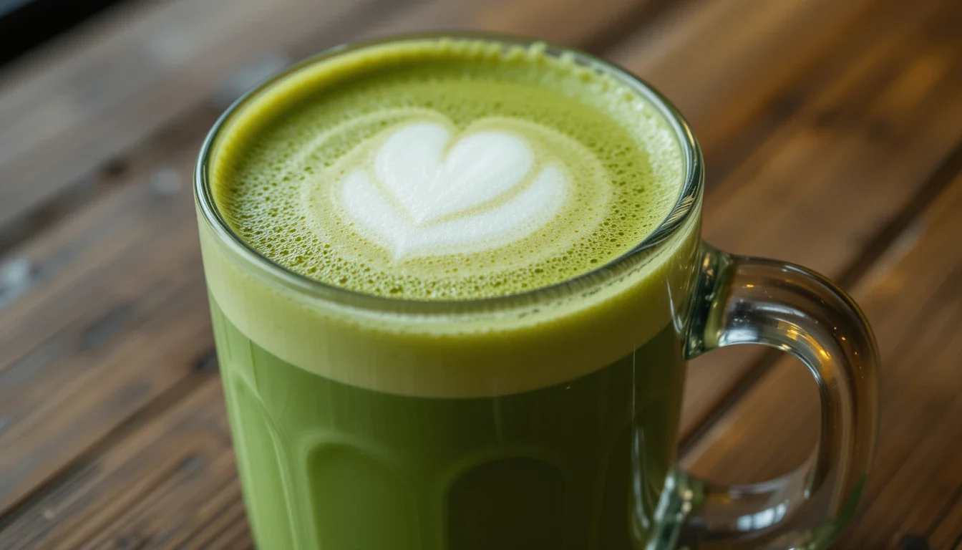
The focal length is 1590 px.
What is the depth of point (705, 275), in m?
0.289
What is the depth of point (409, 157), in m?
0.304
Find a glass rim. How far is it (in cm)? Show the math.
Location: (455, 304)
Opposite edges: (201, 208), (701, 166)
Size in the image = sqrt((701 - 201)^2 + (208 - 166)^2) = 502 px
True size ≈ 8.5 cm
Distance = focal length * true size / size in the image = 1590 * 8.5 / 502 = 26.9 cm
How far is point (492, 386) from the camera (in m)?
0.262
